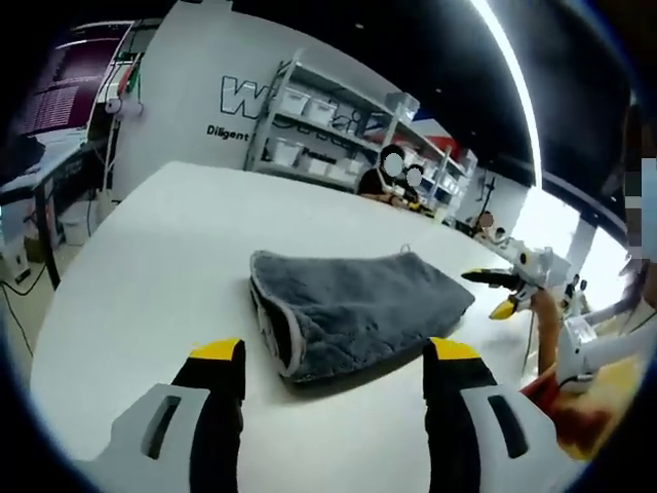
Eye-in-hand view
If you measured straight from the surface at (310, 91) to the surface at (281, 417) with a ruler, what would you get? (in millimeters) about 3084 mm
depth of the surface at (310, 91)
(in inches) about 91 in
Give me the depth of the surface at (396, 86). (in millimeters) about 2901 mm
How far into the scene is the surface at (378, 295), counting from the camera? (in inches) about 11 in
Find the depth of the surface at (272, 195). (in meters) about 0.67 m
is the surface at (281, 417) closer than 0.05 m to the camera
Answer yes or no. no
